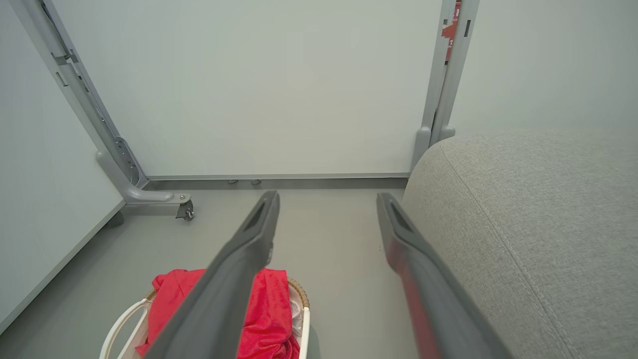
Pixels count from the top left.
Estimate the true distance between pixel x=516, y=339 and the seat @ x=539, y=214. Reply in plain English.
The direct distance between pixel x=516, y=339 and the seat @ x=539, y=214 works out to 14.0 cm.

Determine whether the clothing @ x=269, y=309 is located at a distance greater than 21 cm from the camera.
Yes.

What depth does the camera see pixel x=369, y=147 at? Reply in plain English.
The image puts pixel x=369, y=147 at a depth of 79.2 cm.

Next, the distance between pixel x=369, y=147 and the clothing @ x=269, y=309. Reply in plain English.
The direct distance between pixel x=369, y=147 and the clothing @ x=269, y=309 works out to 57.1 cm.

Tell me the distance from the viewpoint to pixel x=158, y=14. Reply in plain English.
The camera sees pixel x=158, y=14 at a depth of 60.3 cm.

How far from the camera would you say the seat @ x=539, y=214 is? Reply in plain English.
The seat @ x=539, y=214 has a depth from the camera of 26.5 cm.

